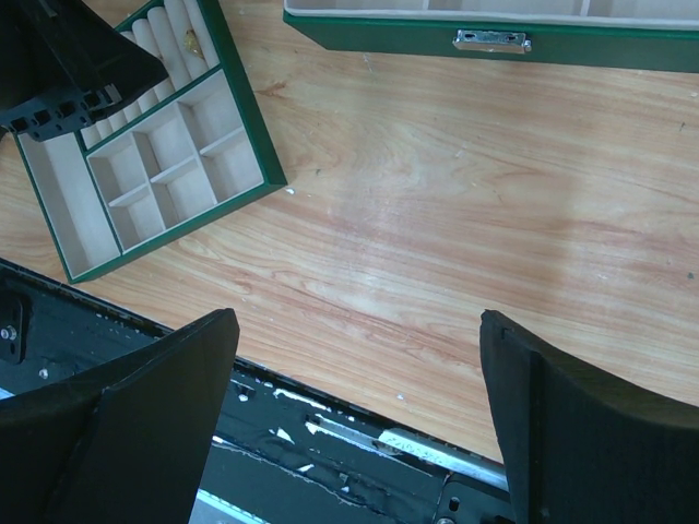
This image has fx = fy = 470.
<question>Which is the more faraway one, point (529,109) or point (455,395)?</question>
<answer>point (455,395)</answer>
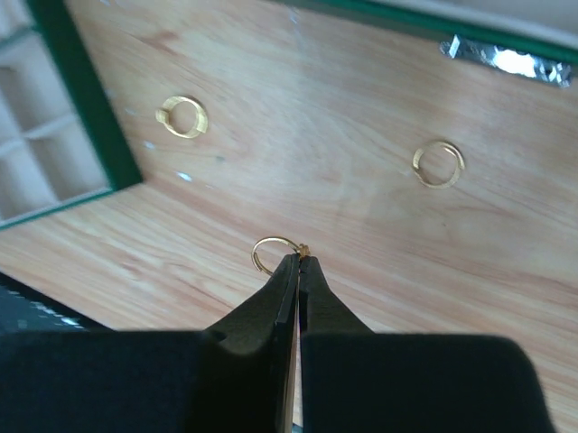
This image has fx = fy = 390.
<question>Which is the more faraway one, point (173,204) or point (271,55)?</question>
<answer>point (173,204)</answer>
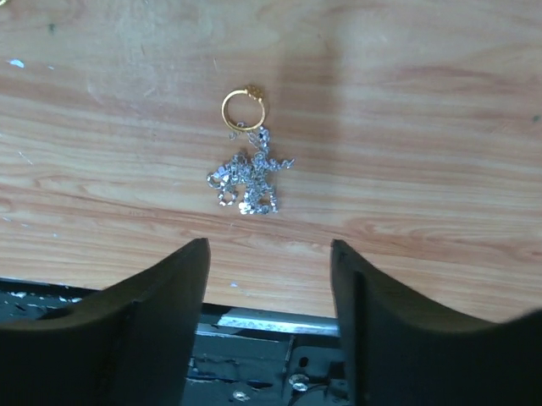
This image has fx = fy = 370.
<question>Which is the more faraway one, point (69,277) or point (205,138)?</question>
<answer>point (69,277)</answer>
